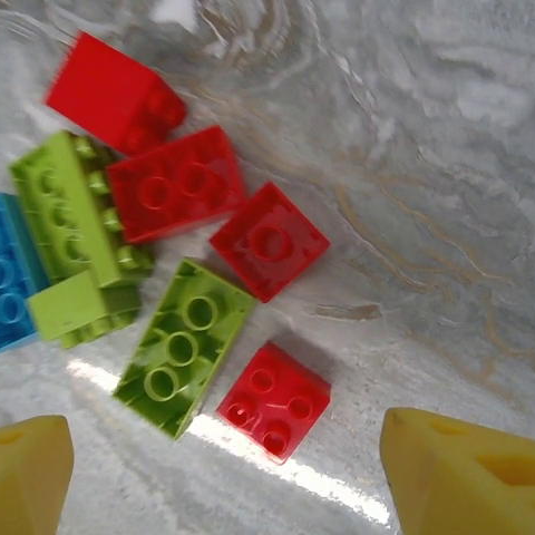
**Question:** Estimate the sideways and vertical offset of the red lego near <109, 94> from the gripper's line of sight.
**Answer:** Left by 42 mm, up by 62 mm.

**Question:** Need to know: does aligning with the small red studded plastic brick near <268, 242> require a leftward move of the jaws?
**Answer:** No.

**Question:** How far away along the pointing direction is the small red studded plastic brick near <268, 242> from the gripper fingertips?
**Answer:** 80 mm.

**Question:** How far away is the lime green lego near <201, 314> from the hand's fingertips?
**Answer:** 80 mm.

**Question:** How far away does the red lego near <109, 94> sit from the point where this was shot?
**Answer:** 163 mm.

